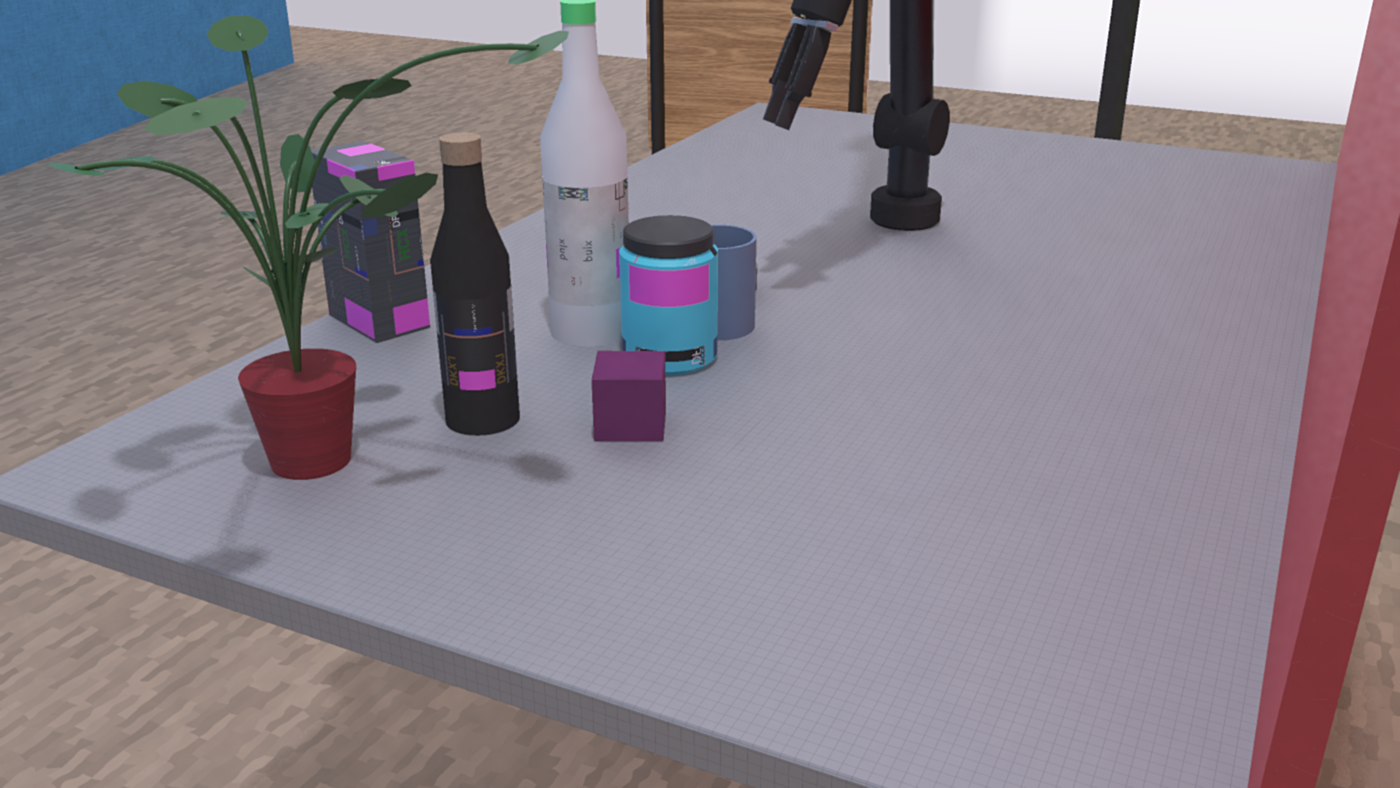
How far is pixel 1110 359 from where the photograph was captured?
114.2 centimetres

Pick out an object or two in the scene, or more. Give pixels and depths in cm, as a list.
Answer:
- jar [670, 290]: 107.2 cm
- cube [629, 396]: 98.1 cm

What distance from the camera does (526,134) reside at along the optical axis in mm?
4716

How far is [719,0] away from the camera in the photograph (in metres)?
2.35

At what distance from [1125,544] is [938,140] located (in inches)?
27.88

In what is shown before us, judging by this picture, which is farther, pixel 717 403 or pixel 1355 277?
pixel 717 403

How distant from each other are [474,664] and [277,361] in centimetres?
32.7

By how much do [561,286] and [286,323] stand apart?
296mm

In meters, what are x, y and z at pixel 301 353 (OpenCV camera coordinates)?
(-0.302, -0.031, 0.966)

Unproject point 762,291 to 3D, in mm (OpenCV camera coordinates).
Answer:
(64, -104, 1299)

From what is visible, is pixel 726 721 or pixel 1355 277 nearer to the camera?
pixel 1355 277

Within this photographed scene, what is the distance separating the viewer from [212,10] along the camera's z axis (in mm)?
5295

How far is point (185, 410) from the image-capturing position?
1050mm

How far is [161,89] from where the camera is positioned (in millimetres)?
831

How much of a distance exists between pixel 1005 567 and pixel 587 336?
478mm

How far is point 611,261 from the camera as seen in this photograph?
3.751ft

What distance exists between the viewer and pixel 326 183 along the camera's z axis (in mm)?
1159

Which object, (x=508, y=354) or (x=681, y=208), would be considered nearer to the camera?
(x=508, y=354)
